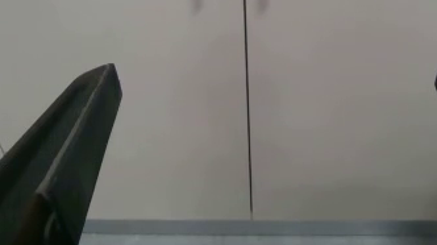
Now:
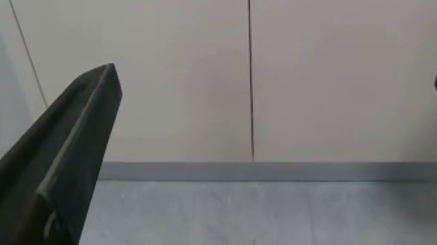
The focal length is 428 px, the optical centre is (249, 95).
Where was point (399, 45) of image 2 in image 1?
[429, 95]
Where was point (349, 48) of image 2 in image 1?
[368, 98]
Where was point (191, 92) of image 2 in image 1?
[177, 146]
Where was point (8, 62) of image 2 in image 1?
out of view
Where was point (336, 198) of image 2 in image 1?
out of view
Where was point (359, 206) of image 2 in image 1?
out of view
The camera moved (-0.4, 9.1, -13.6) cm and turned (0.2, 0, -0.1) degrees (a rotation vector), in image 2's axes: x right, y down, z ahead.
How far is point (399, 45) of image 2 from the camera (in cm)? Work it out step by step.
Match in image 1: (429, 95)
Lens distortion: small
Corrected for the turn = (429, 95) rotated by (-0.2, 0, 0.1) degrees = (429, 97)
Parallax in y = 97 - 45 = 52 px
Pixels from centre = 97 - 95 = 2 px
Depth = (focal length * move down - pixels from centre * move ahead) / parallax = (428 * 9.1 - 2 * (-13.6)) / 52 = (3894.8 - (-27.2)) / 52 = 3922 / 52 = 75.4 cm
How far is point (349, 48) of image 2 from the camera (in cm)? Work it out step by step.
Match in image 1: (368, 98)
Lens distortion: small
Corrected for the turn = (368, 98) rotated by (-0.2, 0, 0.1) degrees = (368, 100)
Parallax in y = 100 - 48 = 52 px
Pixels from centre = 100 - 95 = 5 px
Depth = (focal length * move down - pixels from centre * move ahead) / parallax = (428 * 9.1 - 5 * (-13.6)) / 52 = (3894.8 - (-68)) / 52 = 3962.8 / 52 = 76.2 cm
